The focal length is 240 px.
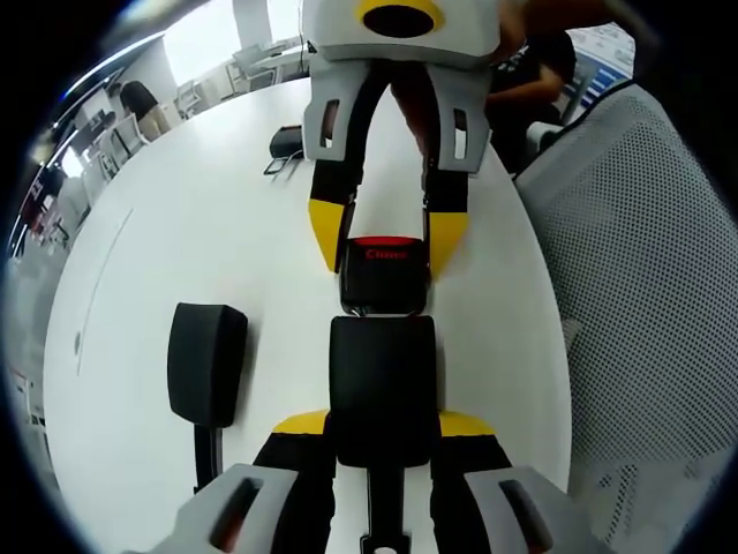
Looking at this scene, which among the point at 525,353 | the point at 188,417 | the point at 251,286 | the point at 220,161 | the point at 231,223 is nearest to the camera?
the point at 188,417

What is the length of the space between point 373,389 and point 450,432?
0.039 m

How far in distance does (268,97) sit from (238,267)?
448mm

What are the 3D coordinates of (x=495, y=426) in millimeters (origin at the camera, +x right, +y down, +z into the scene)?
(70, 80, 119)

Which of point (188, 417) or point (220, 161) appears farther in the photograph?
point (220, 161)

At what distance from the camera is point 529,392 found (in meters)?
0.126

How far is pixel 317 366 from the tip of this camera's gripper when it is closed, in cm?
4.8

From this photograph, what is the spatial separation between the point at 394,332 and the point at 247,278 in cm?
12.1

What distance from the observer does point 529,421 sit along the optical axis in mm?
118

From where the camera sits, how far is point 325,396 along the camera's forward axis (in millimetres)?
130

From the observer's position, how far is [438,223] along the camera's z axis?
125 millimetres

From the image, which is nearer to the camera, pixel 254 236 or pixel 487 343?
pixel 487 343

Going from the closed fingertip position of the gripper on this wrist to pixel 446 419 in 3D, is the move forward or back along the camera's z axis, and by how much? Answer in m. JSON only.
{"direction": "back", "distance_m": 0.025}

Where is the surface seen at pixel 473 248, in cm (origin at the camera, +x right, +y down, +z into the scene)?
(7.0, -3.3, 17.0)

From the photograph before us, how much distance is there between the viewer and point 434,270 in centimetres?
14.4

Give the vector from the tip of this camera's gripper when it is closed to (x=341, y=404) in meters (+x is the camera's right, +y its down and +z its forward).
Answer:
(-0.020, -0.009, -0.015)

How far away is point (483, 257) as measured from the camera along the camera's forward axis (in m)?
0.167

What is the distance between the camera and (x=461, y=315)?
0.149 m

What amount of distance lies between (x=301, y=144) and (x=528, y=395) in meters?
0.290

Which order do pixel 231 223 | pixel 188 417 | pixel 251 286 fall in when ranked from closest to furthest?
pixel 188 417
pixel 251 286
pixel 231 223

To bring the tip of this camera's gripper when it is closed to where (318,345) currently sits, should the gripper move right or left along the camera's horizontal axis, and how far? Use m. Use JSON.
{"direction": "left", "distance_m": 0.040}

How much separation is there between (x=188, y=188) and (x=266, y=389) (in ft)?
0.911

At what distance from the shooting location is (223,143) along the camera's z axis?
26.6 centimetres

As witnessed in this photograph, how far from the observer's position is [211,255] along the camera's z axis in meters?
0.174

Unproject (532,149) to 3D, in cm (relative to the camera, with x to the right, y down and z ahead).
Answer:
(41.4, -38.8, 47.8)

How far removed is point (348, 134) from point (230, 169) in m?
0.219
